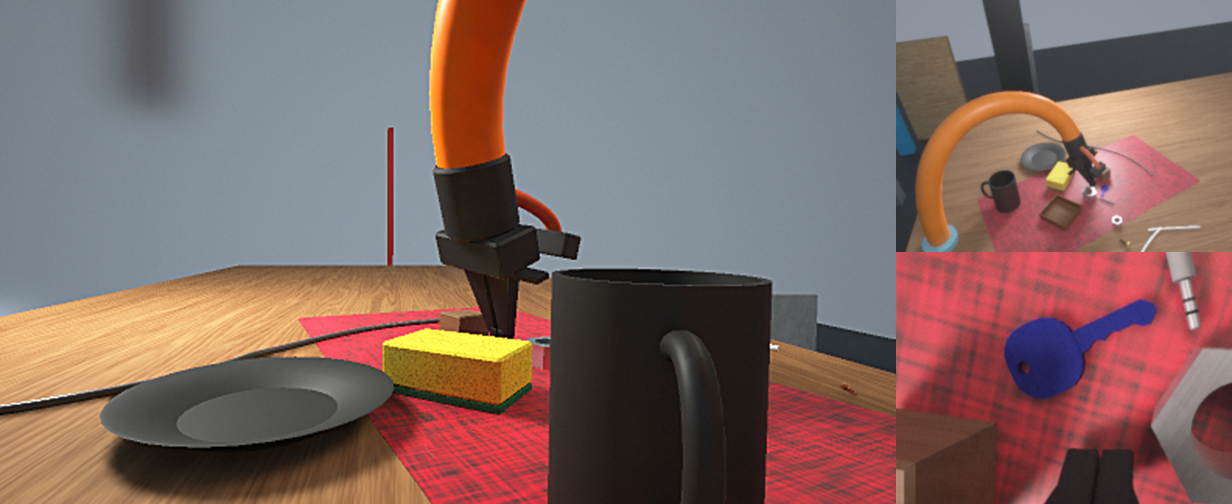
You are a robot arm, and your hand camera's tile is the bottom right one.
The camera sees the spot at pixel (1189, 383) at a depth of 0.070 m.
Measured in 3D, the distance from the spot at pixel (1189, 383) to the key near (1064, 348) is 0.041 m.
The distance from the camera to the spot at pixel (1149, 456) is 0.096 m.
